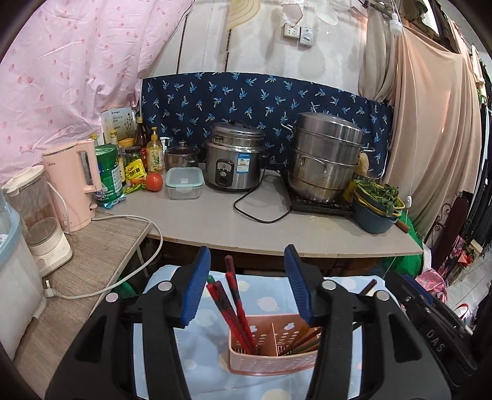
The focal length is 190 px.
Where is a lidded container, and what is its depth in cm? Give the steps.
Position in the image: (184, 183)
Edges: (164, 183), (204, 182)
Apparent span = sqrt((204 - 164)**2 + (183 - 182)**2) = 40 px
Actual span ~ 14.9 cm
Depth = focal length * actual span / apparent span = 190 * 14.9 / 40 = 70.8 cm
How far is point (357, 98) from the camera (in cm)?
80.2
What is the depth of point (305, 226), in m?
0.630
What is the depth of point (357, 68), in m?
0.816
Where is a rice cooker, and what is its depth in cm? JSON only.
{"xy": [235, 160], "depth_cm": 70.4}
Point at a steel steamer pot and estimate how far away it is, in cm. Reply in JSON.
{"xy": [326, 160], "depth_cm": 60.1}
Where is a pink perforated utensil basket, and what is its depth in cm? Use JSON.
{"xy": [272, 349], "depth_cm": 20.9}
